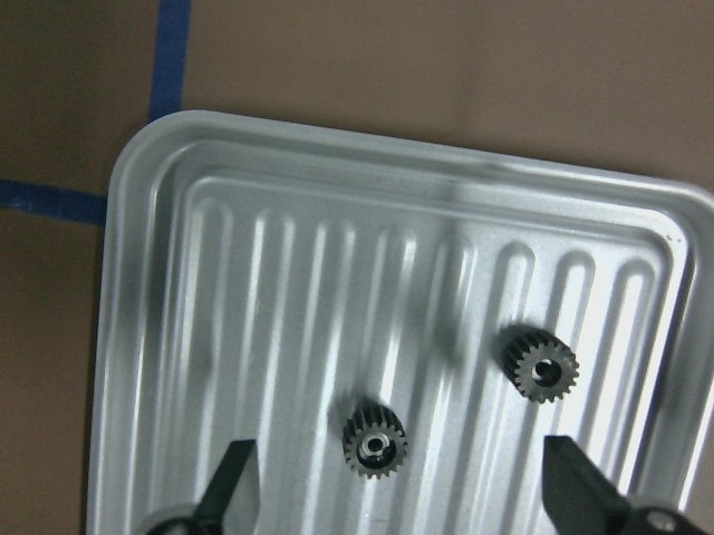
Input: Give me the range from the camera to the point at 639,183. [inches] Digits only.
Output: 6.3
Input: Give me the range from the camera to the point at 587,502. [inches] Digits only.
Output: 4.4
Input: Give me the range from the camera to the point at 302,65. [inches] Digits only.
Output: 6.6
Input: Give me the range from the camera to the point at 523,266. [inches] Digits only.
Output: 6.9
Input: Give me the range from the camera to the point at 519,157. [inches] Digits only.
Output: 6.2
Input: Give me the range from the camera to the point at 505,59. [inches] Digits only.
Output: 6.6
